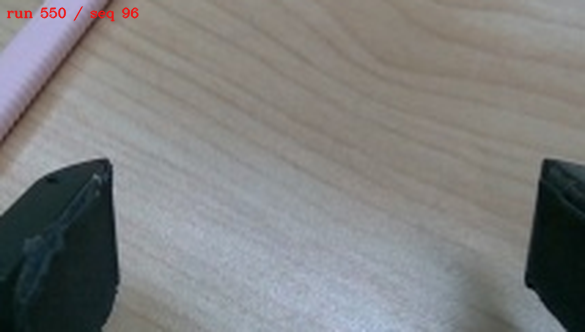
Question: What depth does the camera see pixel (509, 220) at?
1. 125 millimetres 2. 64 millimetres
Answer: 1

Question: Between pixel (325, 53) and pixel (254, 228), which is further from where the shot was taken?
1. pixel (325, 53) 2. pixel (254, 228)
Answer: 1

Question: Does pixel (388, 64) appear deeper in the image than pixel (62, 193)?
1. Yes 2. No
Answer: 1

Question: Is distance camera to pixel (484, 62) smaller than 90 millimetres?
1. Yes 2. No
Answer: 2

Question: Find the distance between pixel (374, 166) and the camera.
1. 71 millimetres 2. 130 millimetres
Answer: 2

